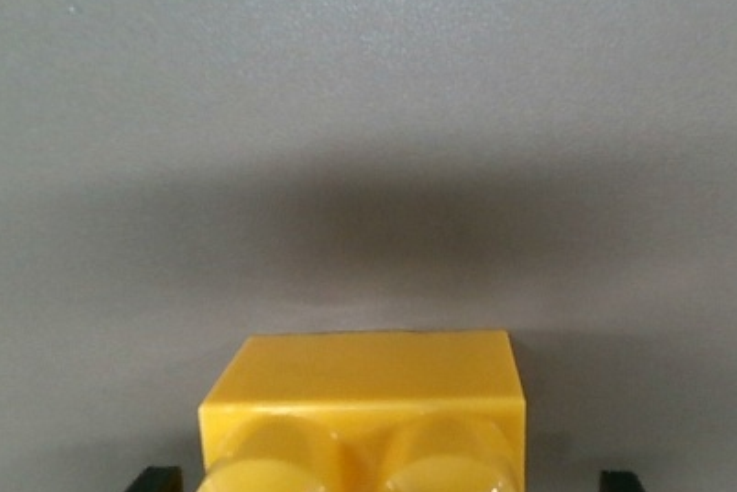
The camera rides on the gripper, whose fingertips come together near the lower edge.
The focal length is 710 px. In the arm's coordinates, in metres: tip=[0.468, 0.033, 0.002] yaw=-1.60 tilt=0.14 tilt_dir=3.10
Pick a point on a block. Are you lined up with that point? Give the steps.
Block: pixel (360, 459)
Where the gripper would land: (396, 461)
Gap right in the picture ~ -0.005 m
Gap up in the picture ~ 0.019 m
Picture right, in the arm's axes = (cos(yaw), sin(yaw)) = (cos(-1.60), sin(-1.60)) = (-0.029, -1.000)
Picture up, in the arm's axes = (-sin(yaw), cos(yaw)) = (1.000, -0.029)
Move = gap right * picture right + gap up * picture up = -0.005 * (-0.029, -1.000) + 0.019 * (1.000, -0.029) = (0.019, 0.004) m
Target = tip + move = (0.468, 0.033) + (0.019, 0.004) = (0.487, 0.037) m
Length of the move = sqrt(0.019**2 + 0.004**2) = 0.019 m
Lined up (within 0.02 m)? 0.019 < 0.02, so yes
